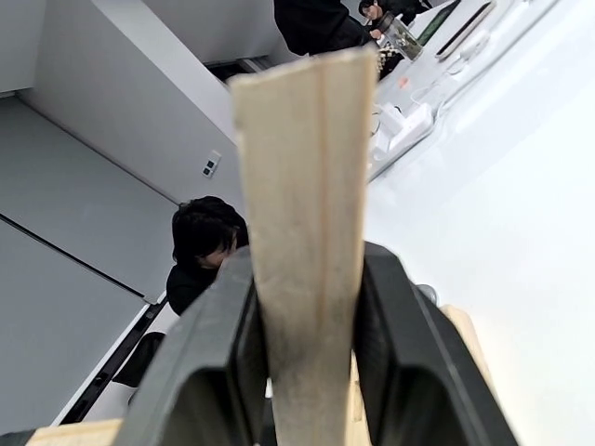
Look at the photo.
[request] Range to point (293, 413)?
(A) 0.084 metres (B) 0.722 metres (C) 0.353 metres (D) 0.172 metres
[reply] A
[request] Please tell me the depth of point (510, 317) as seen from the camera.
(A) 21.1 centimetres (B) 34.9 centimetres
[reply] A
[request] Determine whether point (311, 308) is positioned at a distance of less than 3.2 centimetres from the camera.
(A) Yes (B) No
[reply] B
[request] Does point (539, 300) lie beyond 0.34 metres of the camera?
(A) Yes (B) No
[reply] B
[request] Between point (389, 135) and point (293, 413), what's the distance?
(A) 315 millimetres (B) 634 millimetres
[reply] B
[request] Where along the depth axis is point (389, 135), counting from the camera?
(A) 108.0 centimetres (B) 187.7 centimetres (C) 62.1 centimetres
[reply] C
